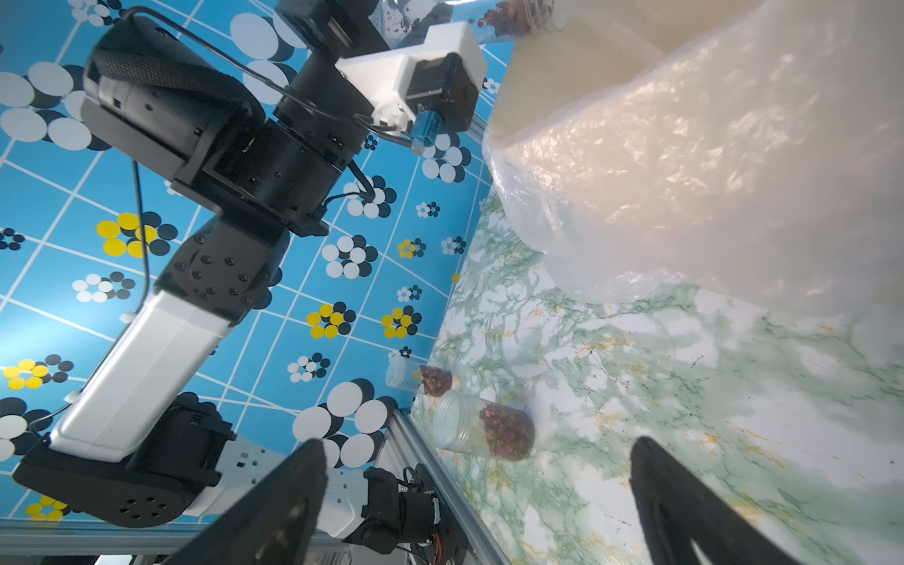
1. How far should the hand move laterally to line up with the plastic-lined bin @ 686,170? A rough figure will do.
3 in right or so.
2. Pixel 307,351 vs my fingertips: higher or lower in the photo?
In the photo, pixel 307,351 appears higher than the fingertips.
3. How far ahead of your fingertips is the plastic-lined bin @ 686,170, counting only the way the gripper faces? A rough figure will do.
2 in.
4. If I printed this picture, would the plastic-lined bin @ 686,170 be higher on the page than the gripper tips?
Yes.
